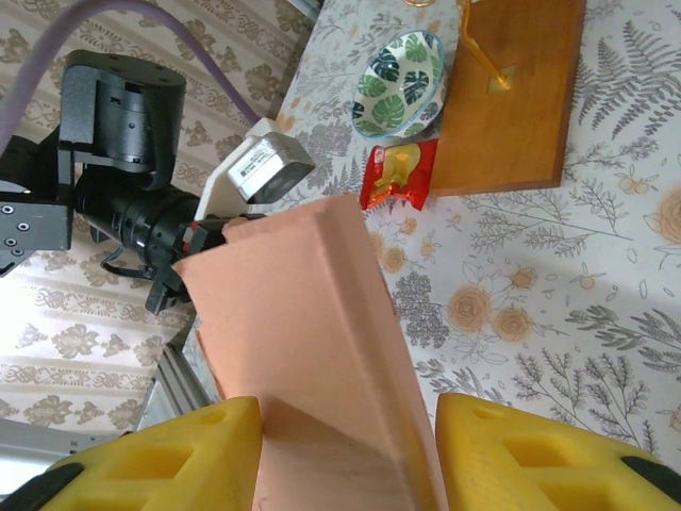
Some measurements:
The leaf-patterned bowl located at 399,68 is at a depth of 475 mm.
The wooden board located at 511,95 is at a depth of 371 mm.
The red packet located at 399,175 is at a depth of 440 mm.
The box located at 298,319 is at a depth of 79 mm.
